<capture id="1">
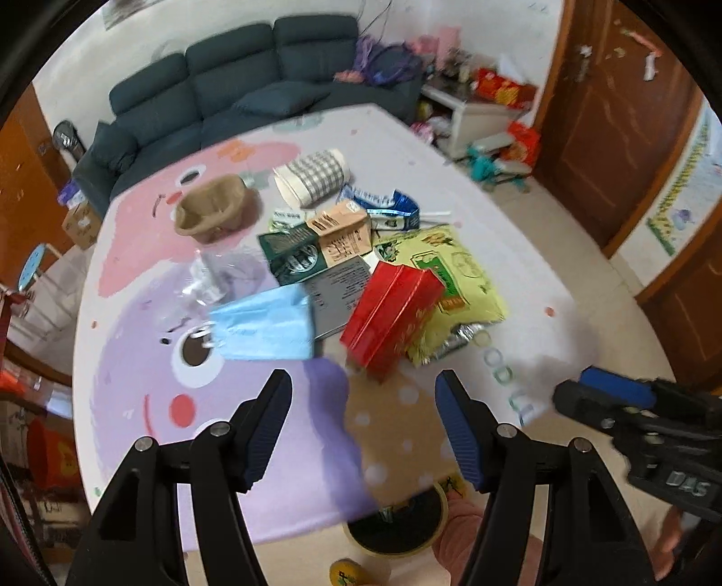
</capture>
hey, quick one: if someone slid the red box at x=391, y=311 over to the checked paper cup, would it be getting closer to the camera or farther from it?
farther

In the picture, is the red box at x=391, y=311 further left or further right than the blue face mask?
right

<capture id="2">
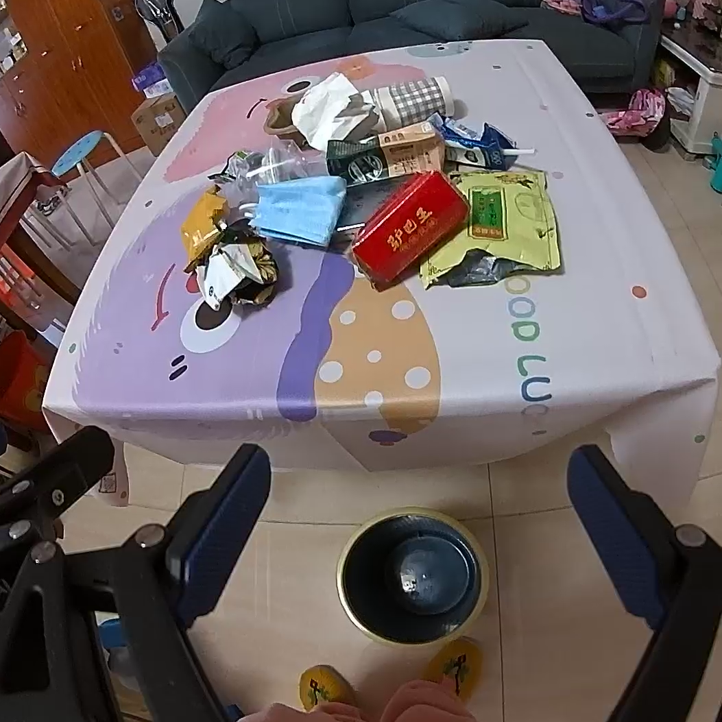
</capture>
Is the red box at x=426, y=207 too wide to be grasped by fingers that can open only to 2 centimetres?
yes

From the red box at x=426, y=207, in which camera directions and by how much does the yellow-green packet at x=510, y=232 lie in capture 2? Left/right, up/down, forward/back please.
right by 6.8 centimetres; down by 1.0 centimetres; forward by 3.1 centimetres

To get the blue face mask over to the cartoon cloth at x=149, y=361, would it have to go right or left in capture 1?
left

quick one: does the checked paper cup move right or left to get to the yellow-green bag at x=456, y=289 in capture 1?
right

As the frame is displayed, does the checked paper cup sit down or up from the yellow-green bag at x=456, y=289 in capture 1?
up

